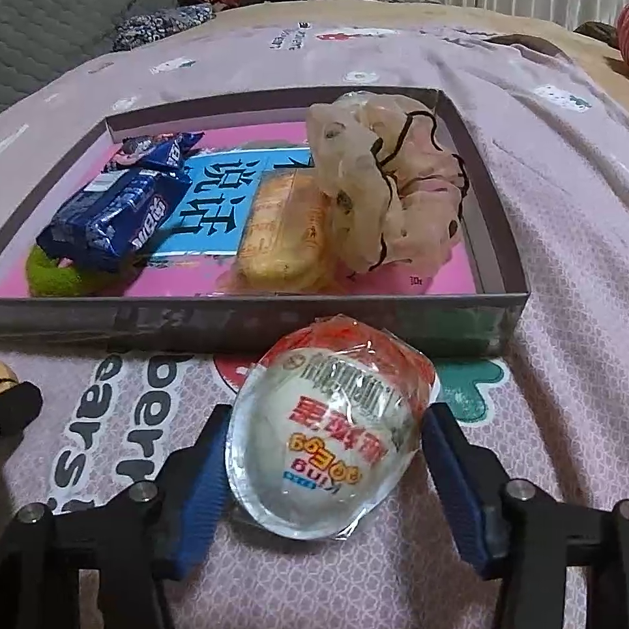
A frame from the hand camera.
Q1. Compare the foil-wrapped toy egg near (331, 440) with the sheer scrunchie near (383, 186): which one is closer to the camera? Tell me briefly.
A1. Should be the foil-wrapped toy egg.

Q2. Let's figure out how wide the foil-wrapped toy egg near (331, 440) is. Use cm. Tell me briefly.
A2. 5.2 cm or so.

